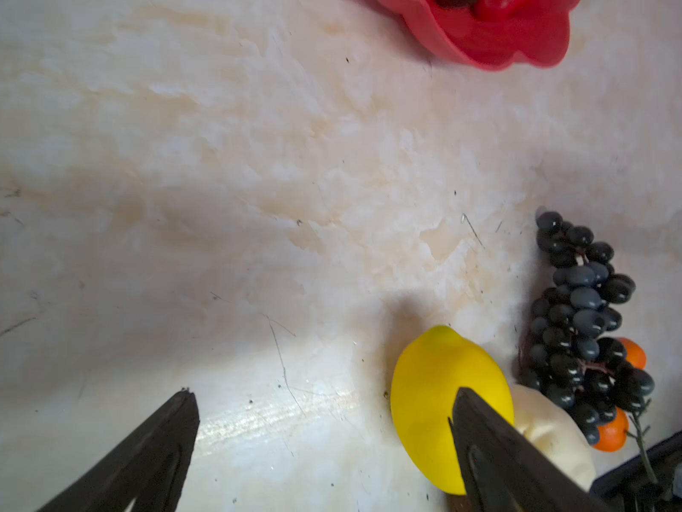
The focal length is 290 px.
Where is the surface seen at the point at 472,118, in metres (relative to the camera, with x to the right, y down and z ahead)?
(0.115, -0.114, 0.258)

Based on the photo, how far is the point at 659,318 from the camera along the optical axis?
379 millimetres

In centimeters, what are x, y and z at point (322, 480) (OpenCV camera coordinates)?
(-1.2, 12.8, 18.0)

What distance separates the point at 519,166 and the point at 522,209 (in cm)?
3.9

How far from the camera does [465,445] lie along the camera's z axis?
3.63 inches

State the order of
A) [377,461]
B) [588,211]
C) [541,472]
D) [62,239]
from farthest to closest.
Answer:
[588,211] → [377,461] → [62,239] → [541,472]

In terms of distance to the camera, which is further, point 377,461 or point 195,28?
point 377,461

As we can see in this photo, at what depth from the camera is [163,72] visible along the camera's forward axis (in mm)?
151

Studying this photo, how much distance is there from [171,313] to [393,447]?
16.6 cm

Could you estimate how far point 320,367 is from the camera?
0.18 m

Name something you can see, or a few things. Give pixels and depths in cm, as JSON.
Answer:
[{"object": "lemon", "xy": [430, 398], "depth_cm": 16.4}]

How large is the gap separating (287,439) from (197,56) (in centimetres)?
21.9

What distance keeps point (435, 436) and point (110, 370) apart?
0.17 meters

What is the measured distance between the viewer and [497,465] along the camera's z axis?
0.08m

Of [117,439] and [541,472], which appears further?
[117,439]

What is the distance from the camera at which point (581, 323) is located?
23.1cm

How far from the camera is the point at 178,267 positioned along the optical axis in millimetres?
150

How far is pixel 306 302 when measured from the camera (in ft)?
0.59
